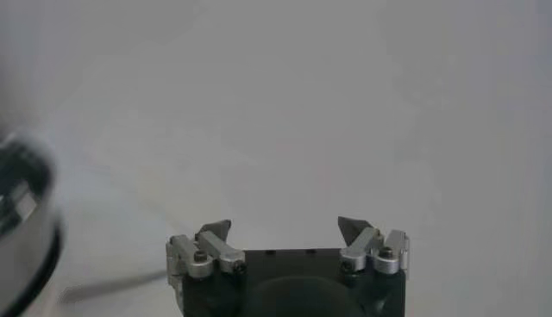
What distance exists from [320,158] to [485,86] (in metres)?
0.214

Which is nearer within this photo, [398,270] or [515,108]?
[398,270]

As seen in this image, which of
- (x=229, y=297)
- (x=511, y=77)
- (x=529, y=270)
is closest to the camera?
(x=229, y=297)

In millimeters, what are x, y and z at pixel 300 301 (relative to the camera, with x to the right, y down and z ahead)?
(9, 61, 125)

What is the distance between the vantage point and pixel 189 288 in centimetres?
14.1

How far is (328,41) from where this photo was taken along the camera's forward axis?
352 mm

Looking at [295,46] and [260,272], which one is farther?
[295,46]

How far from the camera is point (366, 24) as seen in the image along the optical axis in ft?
1.126

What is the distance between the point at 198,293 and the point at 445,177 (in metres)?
0.340

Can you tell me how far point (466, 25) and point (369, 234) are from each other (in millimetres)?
297

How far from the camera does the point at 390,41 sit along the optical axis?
1.120ft

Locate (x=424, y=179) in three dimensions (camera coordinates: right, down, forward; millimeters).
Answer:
(187, 23, 366)

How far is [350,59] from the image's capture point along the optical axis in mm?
353

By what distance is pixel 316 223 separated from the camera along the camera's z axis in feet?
1.348

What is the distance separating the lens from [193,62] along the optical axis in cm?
39.5

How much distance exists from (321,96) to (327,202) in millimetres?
147

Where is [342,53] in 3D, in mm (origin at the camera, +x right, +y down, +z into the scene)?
(79, -134, 353)

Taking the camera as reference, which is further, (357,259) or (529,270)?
(529,270)

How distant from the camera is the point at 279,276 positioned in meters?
0.145

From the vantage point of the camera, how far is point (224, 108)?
40.0cm

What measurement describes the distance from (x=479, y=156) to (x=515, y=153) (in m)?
0.041

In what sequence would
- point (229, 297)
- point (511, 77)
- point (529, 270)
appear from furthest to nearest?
point (529, 270)
point (511, 77)
point (229, 297)

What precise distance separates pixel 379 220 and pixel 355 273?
253mm
